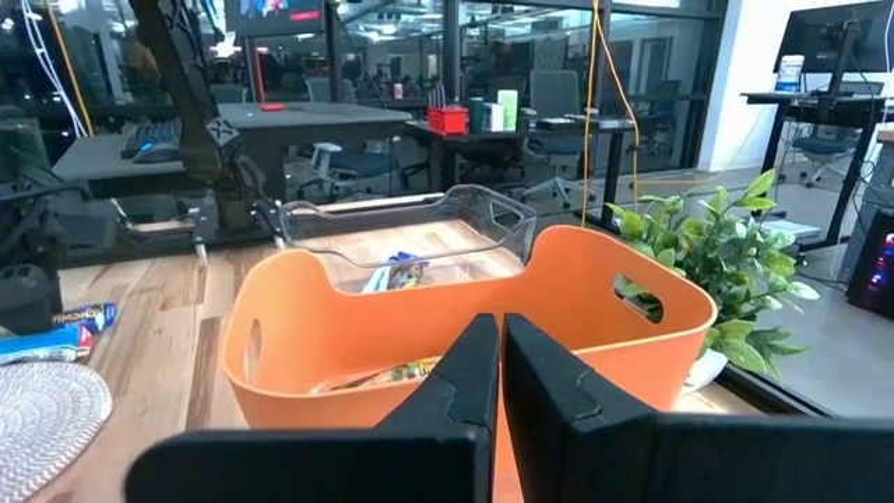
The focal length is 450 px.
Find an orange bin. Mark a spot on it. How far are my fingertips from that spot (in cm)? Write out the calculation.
Where the fingertips would meet: at (500, 327), depth: about 10.9 cm
Orange bin: at (312, 333), depth: about 36.0 cm
Ahead = object depth - fingertip depth = 36.0 - 10.9 = 25.1 cm
Right of the fingertips: about -12.5 cm
Down from the fingertips: about 4.7 cm
Straight-line distance = sqrt(ahead^2 + right^2 + down^2) = sqrt(25.1^2 + (-12.5)^2 + 4.7^2) = 28.4 cm
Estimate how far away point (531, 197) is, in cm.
358.5
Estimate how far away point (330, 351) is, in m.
0.377
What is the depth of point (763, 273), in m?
0.331
